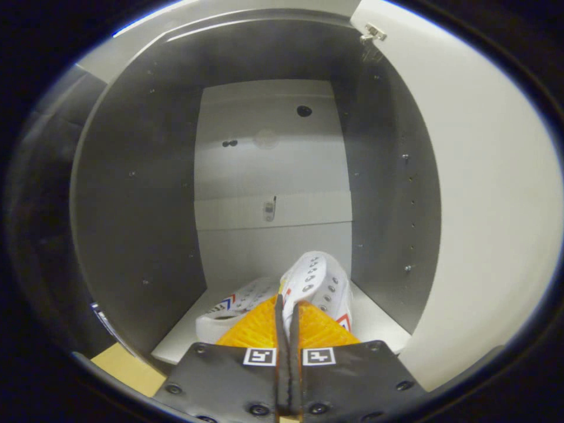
back panel (x, y) - column 272, row 176
larger camera distance the surface at column 371, row 312 or the open shoe cabinet at column 137, row 194 - the surface at column 371, row 312
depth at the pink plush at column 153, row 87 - not visible
the surface at column 392, row 247 depth - 23 centimetres
camera range to the surface at column 314, row 244 - 40 centimetres
less depth (the surface at column 290, row 141 vs the cabinet floor at column 372, row 323) - the cabinet floor at column 372, row 323
